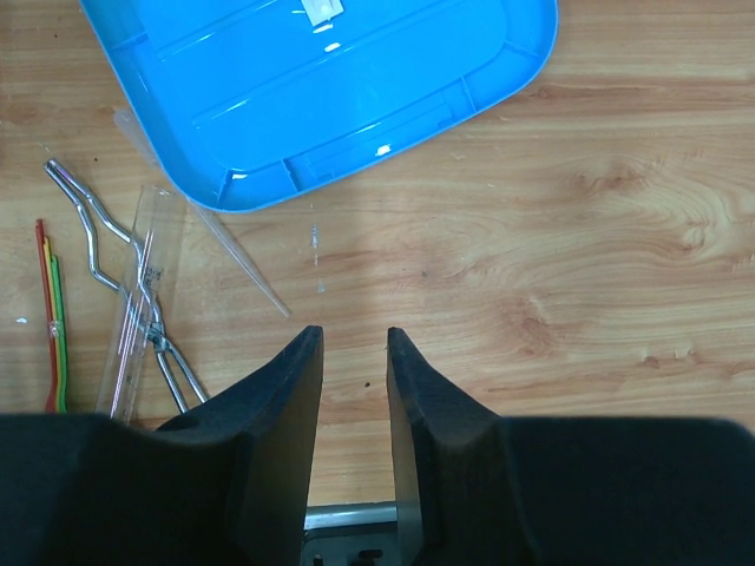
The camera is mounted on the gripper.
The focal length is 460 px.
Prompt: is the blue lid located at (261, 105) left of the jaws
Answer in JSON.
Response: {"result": true}

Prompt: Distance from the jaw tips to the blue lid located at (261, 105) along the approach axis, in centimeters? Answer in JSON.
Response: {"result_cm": 16.9}

